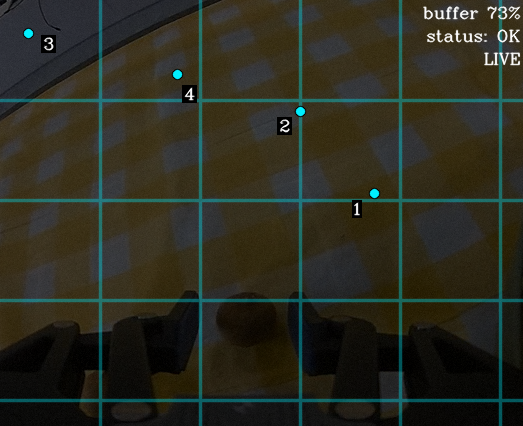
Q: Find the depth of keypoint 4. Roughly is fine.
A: 11 inches.
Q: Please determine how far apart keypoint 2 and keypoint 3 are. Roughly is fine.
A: 59 inches.
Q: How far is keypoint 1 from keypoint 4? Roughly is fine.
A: 7 inches.
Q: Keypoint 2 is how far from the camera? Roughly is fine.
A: 9 inches.
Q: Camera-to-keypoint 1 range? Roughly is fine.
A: 7 inches.
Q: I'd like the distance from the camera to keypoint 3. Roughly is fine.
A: 47 inches.
